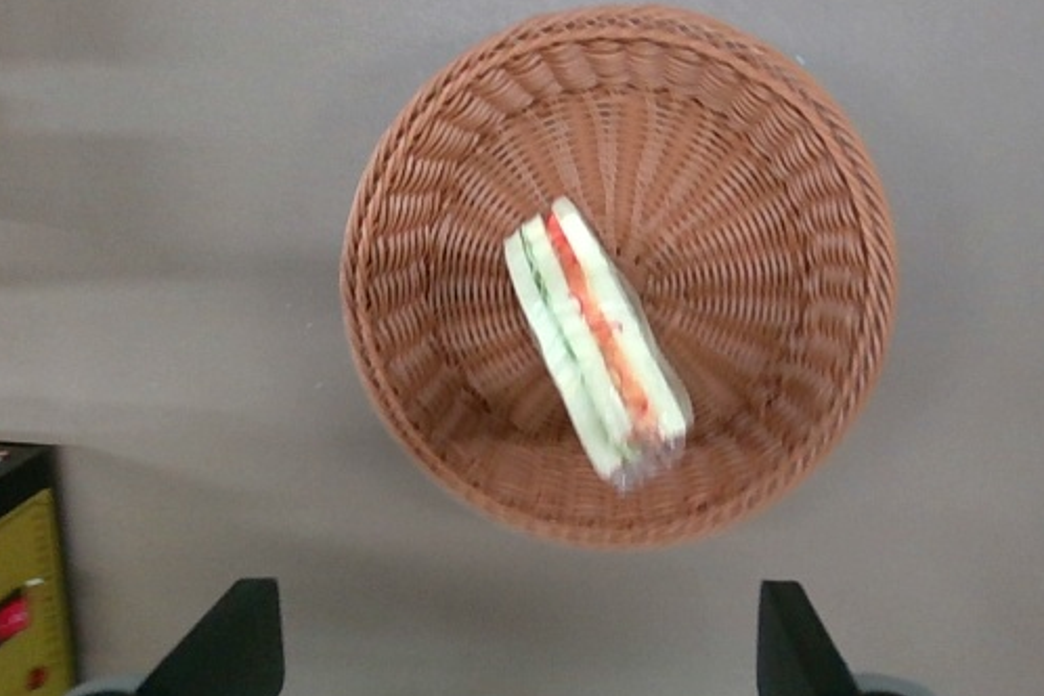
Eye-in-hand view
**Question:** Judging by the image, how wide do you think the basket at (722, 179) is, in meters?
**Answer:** 0.290 m.

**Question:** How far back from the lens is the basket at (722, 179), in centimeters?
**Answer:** 45.0 cm.

